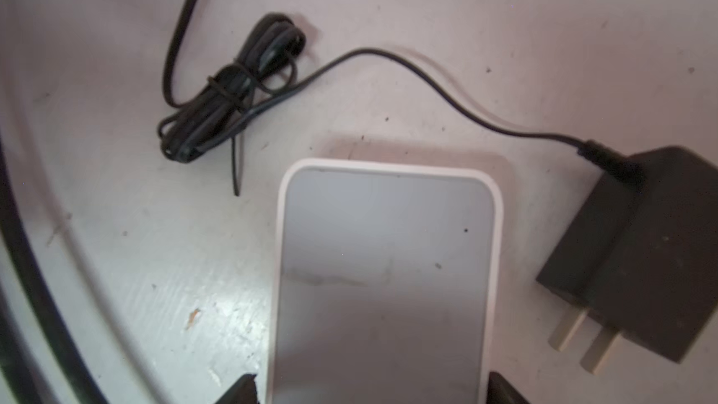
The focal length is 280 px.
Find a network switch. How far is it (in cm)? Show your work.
Pixel: (384, 303)
Edges: (271, 316), (491, 335)
Apparent span = sqrt((491 - 271)^2 + (335 - 316)^2) = 221 px
True span ≈ 6.9 cm
Depth = focal length * true span / apparent span = 280 * 6.9 / 221 = 8.7 cm
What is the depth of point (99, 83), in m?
0.115
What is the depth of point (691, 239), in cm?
7.8
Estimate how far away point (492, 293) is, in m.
0.086
